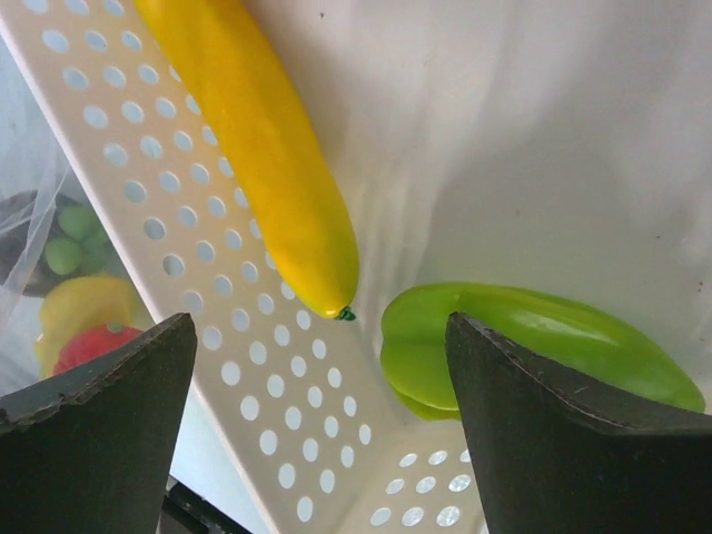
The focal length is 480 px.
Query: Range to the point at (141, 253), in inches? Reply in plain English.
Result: In this image, the depth of the point at (141, 253) is roughly 6 in.
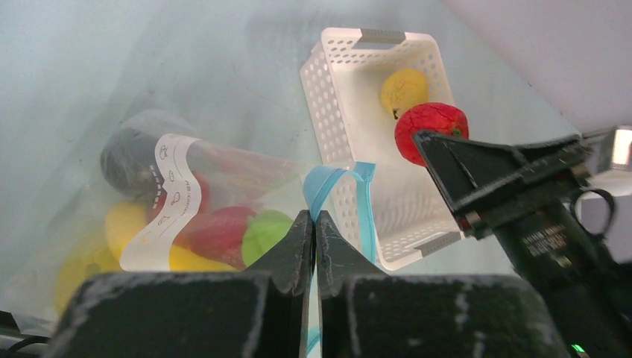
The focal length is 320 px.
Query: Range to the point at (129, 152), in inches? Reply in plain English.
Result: In this image, the depth of the point at (129, 152) is roughly 13 in.
